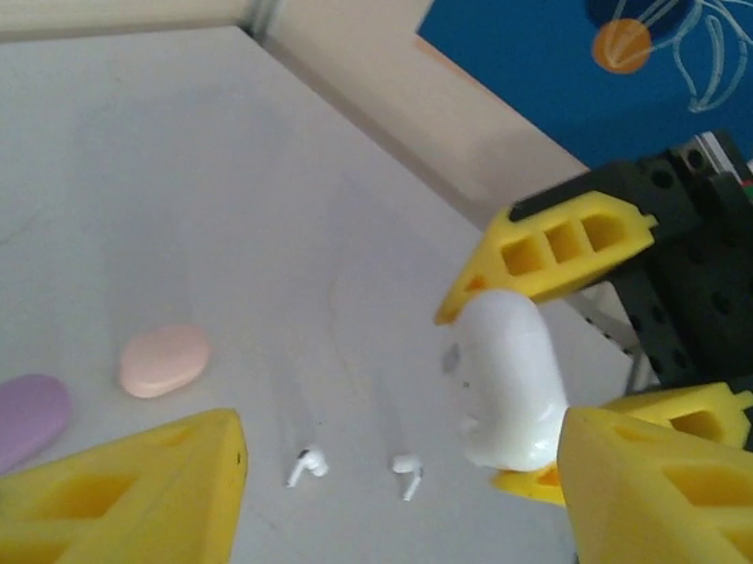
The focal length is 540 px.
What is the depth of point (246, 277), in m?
0.466
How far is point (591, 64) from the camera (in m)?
0.631
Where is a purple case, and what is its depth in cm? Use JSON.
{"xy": [8, 421], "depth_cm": 29.0}
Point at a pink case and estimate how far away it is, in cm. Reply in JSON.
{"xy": [164, 360], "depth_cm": 35.5}
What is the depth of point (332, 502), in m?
0.365
